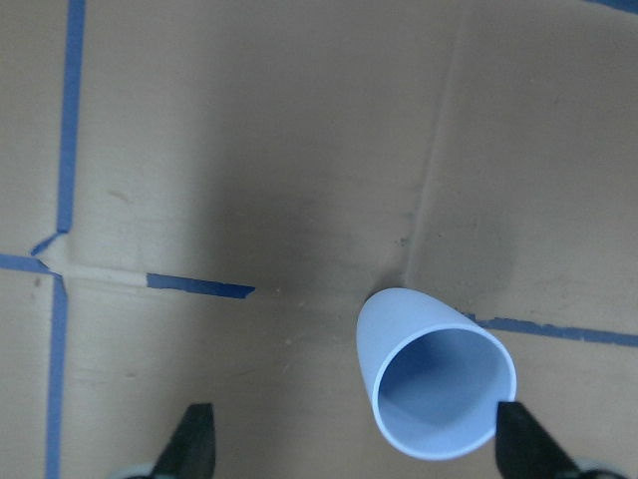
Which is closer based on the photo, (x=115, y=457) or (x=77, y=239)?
(x=77, y=239)

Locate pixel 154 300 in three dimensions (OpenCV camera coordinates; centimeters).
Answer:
(-12.2, 4.5, 33.3)

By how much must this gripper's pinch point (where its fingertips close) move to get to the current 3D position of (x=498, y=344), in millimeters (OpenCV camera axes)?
(82, -2, 87)

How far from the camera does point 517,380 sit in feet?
1.24

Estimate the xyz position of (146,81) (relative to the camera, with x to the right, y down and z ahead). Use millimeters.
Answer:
(-116, -103, 303)

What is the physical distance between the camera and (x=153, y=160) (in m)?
0.31

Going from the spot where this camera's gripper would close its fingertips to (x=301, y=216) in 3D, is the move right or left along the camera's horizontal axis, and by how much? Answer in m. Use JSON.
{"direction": "left", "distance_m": 0.027}

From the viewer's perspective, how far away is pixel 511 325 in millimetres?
368

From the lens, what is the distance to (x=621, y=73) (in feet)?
1.09

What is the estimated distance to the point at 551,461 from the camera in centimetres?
11.1

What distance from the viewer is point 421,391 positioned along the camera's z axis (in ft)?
1.03

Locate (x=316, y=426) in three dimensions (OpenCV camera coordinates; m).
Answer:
(-0.005, 0.150, 0.368)

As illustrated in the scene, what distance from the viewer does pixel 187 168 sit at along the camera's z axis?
0.32 m

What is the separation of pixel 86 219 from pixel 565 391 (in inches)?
15.70

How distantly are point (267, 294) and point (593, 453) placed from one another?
32.0 cm

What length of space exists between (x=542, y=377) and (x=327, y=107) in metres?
0.28

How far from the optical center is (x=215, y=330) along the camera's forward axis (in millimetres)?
343

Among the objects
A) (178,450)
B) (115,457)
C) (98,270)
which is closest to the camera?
(178,450)

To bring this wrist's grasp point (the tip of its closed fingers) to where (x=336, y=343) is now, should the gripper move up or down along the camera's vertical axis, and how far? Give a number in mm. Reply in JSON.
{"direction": "down", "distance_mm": 22}

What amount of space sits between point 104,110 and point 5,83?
0.204ft

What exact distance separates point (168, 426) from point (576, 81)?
0.40m

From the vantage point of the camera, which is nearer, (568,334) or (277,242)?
(277,242)

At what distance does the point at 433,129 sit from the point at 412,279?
11.2cm

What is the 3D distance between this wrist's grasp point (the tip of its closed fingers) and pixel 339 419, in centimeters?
22.5

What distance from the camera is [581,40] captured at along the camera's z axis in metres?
0.33

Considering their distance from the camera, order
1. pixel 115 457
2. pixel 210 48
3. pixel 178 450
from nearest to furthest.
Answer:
pixel 178 450 → pixel 210 48 → pixel 115 457
